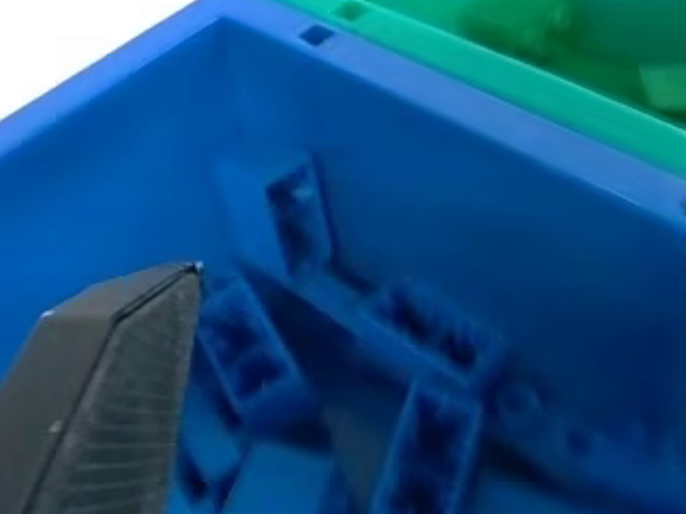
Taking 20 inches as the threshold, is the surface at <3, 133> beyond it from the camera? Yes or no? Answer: No
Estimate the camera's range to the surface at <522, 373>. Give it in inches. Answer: The depth is 7.9 inches.
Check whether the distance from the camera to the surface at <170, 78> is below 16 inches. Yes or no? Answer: Yes
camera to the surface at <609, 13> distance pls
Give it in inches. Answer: Close to 11.7 inches.
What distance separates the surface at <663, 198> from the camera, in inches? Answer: It's about 5.8 inches away.
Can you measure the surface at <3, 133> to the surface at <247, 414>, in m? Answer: Around 0.086 meters, point to point.
